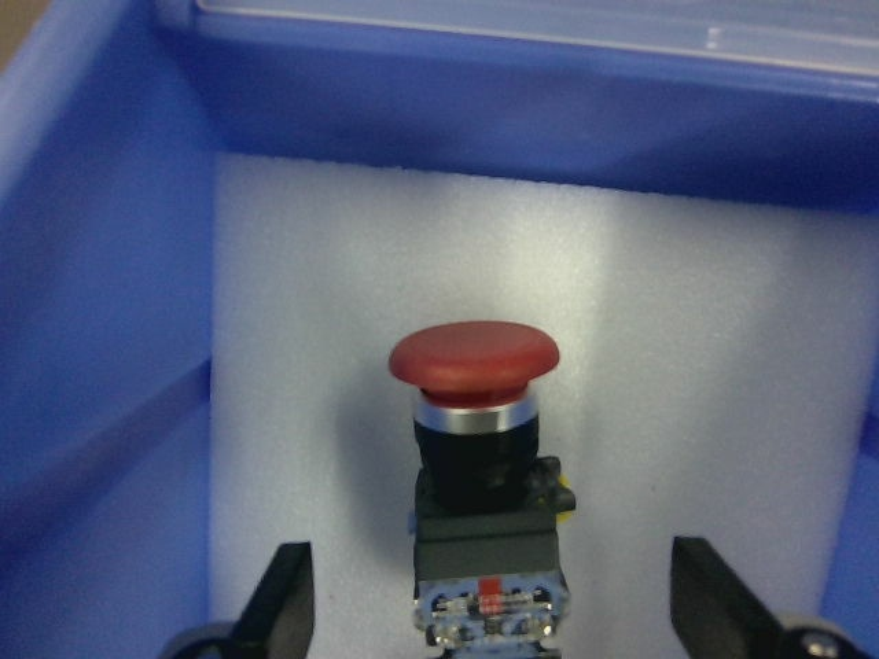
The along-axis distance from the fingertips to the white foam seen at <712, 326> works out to 19mm.
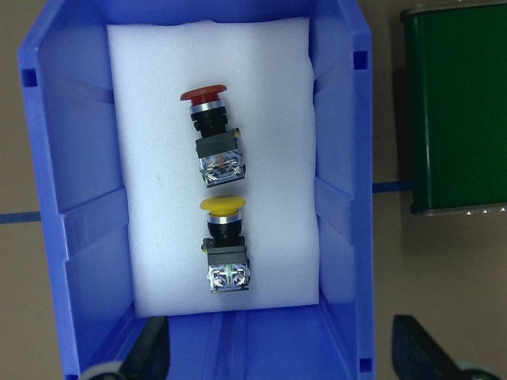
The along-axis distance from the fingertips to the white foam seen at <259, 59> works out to 172mm.
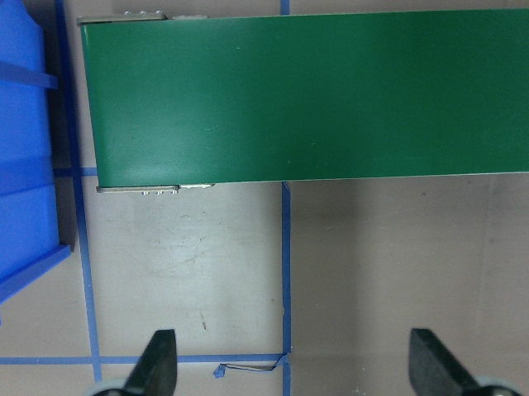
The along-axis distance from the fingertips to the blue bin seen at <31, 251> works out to 228mm.
